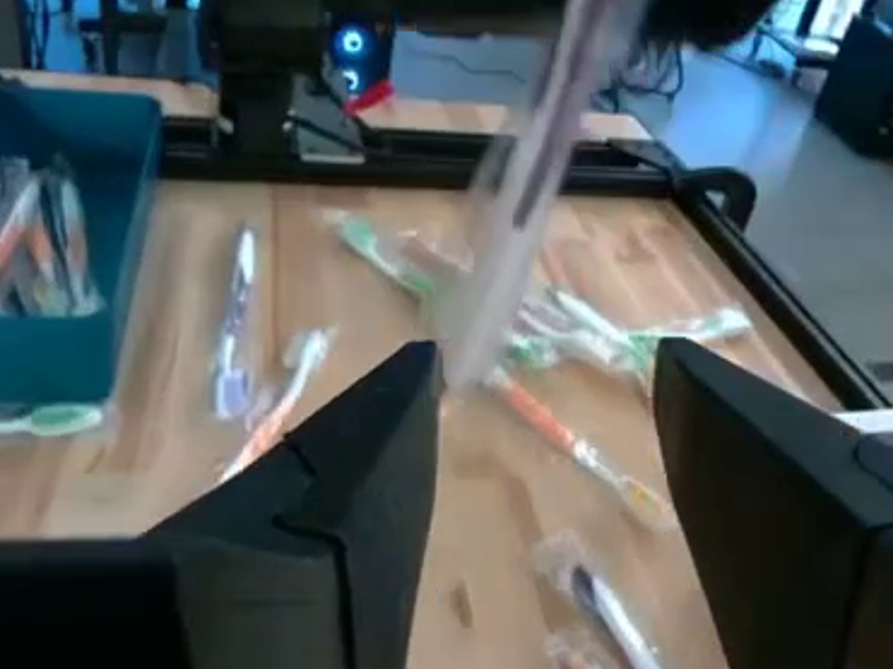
Left or right: which way must the jaws travel to line up with the toothbrush seen at [309, 345]? Tell me briefly.
It's left for the toothbrush seen at [309, 345].

How far must the end effector move forward until its tips are level with the toothbrush seen at [309, 345]? I need it in mm. Tell me briefly.
Estimated 306 millimetres.

